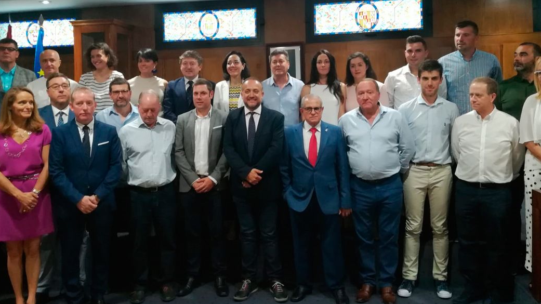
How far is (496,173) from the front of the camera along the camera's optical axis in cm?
314

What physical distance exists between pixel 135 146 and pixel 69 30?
5.07m

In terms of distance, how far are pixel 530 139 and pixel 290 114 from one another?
68.5 inches

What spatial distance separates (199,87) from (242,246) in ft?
3.97

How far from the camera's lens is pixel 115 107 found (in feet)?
12.2

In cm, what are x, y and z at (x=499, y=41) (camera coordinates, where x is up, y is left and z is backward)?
(154, -319, -658)

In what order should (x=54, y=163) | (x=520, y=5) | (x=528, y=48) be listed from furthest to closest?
(x=520, y=5) > (x=528, y=48) > (x=54, y=163)

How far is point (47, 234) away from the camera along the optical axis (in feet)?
10.9

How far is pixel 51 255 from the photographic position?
3376 mm

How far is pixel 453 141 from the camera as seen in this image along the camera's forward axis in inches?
132

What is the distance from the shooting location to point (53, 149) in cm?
301

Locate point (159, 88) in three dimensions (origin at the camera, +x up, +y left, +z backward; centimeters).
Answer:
(58, 101, -426)

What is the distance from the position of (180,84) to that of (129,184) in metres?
1.13

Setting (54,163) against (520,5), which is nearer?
(54,163)

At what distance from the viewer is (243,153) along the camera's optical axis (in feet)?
11.1

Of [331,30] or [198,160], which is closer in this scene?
[198,160]

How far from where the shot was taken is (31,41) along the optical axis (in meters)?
7.60

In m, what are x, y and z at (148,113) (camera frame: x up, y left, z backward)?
(0.28, 0.88, -3.33)

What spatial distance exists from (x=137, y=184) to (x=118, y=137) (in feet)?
1.16

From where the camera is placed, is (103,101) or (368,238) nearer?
(368,238)

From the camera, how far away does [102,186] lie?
310 cm

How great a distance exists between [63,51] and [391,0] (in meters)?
5.16

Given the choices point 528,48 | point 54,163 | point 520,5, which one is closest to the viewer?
point 54,163
